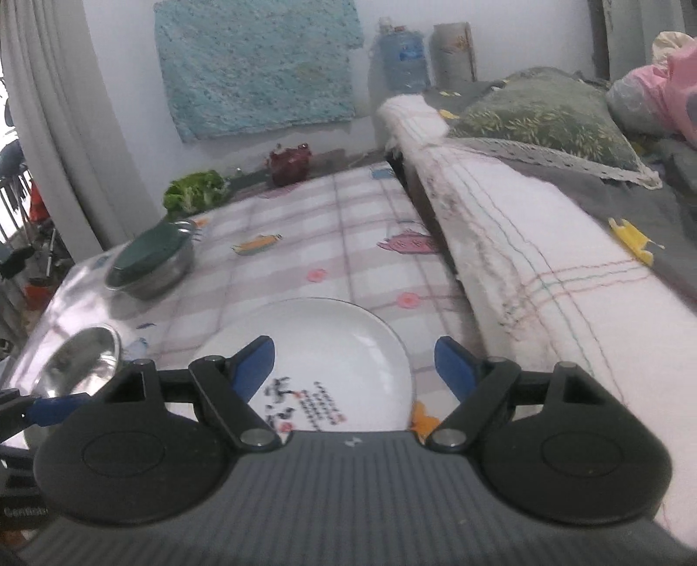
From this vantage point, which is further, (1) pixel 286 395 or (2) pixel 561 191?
(2) pixel 561 191

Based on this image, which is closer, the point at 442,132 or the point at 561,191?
the point at 561,191

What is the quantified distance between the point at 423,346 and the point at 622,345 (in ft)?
0.485

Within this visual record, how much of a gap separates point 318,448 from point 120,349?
31.7 centimetres

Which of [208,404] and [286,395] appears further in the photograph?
[286,395]

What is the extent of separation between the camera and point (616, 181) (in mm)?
295

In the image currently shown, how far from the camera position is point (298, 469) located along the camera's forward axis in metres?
0.047

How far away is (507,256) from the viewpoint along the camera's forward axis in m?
0.227

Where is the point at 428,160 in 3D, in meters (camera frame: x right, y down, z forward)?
(0.098, -0.140, 0.406)

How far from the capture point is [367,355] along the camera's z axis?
9.07 inches

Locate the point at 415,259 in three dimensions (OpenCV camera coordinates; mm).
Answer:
(64, -7, 334)

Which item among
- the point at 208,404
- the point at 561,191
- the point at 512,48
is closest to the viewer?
the point at 208,404

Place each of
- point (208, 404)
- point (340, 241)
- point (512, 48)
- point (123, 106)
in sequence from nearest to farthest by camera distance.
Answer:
point (208, 404) → point (340, 241) → point (123, 106) → point (512, 48)

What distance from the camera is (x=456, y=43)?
149.8 centimetres

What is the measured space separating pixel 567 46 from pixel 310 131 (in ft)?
6.371

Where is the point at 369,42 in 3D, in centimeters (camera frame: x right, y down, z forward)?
(9.3, -136.6, 163.9)

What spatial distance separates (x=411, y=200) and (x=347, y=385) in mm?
331

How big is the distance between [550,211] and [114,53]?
85.07 inches

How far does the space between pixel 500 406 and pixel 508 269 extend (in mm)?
171

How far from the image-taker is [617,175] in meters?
0.292

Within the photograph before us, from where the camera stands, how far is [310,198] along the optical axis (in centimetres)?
51.2

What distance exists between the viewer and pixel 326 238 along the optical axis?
398mm

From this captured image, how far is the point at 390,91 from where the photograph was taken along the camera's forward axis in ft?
5.702
